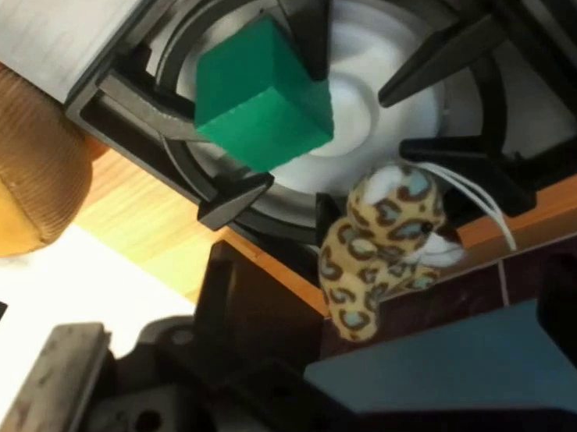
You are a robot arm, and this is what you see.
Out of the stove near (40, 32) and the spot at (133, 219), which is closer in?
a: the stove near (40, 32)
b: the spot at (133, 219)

a: the stove near (40, 32)

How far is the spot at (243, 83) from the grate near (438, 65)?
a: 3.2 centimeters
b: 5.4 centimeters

b: 5.4 centimeters

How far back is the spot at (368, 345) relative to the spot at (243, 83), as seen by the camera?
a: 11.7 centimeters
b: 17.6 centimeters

a: 11.7 centimeters

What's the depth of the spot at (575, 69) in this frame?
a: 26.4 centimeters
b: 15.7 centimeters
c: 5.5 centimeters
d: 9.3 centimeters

b: 15.7 centimeters

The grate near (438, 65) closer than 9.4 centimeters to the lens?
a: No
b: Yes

a: No

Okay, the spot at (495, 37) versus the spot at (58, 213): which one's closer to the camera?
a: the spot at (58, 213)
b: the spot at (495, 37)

b: the spot at (495, 37)

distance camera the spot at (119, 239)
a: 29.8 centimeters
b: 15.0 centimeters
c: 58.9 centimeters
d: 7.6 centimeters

a: 29.8 centimeters

